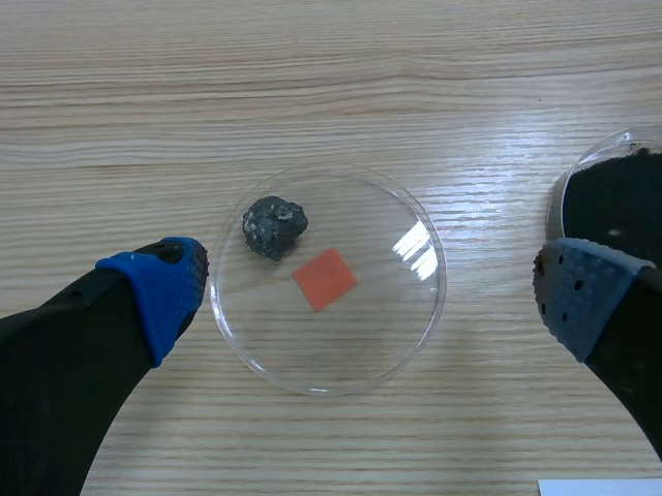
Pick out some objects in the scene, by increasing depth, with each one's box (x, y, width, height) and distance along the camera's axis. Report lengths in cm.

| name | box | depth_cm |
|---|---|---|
| dark gray rock | [243, 196, 65, 65] | 15.3 |
| orange paper square | [294, 248, 63, 64] | 16.8 |
| black powder | [563, 149, 99, 118] | 16.9 |
| clear petri dish | [211, 166, 235, 230] | 17.1 |
| clear petri dish | [546, 125, 116, 131] | 17.8 |

